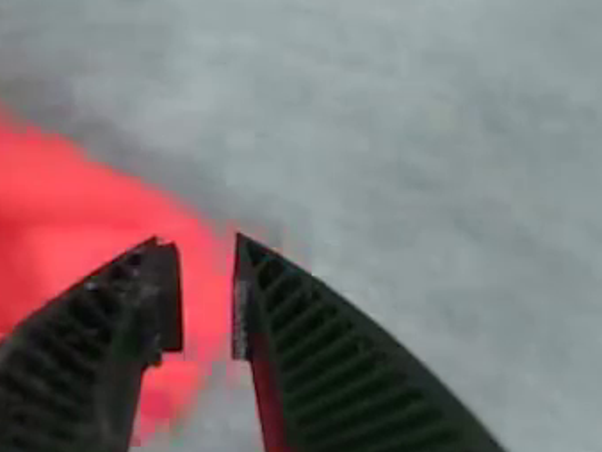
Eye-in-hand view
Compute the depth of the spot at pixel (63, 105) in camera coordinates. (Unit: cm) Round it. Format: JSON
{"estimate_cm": 22}
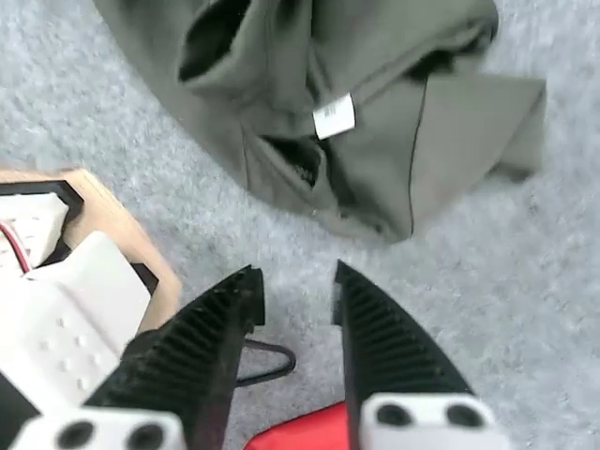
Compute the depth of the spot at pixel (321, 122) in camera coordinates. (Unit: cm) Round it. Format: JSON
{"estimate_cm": 19}
